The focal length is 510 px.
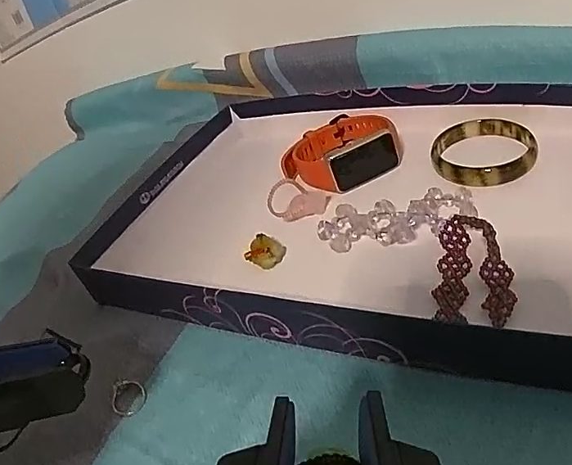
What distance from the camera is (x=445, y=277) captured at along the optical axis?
0.210 m

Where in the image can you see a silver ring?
[128,398]

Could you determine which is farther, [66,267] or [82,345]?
[66,267]

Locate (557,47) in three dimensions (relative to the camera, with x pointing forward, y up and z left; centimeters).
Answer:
(29.8, 13.6, -18.6)

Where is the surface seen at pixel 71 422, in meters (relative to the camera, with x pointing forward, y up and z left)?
(0.222, -0.091, 0.109)

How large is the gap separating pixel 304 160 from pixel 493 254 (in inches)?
5.77

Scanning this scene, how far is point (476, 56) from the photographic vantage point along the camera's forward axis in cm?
33.4

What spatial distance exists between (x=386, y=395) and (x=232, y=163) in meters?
0.231

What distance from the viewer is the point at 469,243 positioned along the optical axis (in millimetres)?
221

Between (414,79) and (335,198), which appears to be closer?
(335,198)

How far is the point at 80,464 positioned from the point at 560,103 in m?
0.323

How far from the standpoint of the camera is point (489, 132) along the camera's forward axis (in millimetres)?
287

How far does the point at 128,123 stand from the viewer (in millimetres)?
578

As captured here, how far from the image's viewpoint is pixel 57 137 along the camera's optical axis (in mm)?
753

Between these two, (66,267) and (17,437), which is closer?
(17,437)

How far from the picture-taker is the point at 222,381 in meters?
0.211

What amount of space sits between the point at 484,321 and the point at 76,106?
0.602m

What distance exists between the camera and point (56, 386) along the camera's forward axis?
16.6 cm
